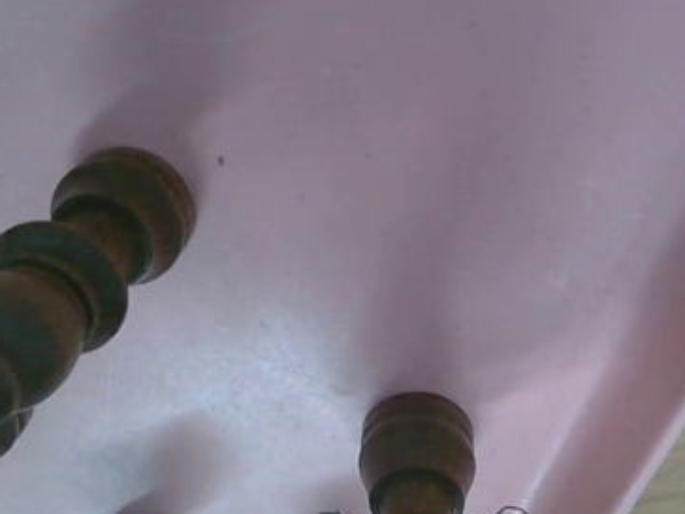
depth from camera for the point at x=597, y=426
1. 6.6 cm
2. 17.4 cm
3. 10.7 cm
4. 4.0 cm
3
is the point at x=674, y=206 closer than 6 cm to the camera
1. No
2. Yes
1
i need the depth for the point at x=241, y=153
1. 9.7 cm
2. 3.5 cm
3. 16.1 cm
4. 5.8 cm
1
How far apart are the point at x=597, y=426 and the point at x=480, y=368 in real space, point to point in centimetres?
2.0 cm.
How far back from the lens is the point at x=405, y=292?
1. 20.9 cm
2. 10.4 cm
3. 42.1 cm
2
What is the depth value of the point at x=480, y=368?
1. 22.6 cm
2. 47.3 cm
3. 10.8 cm
3
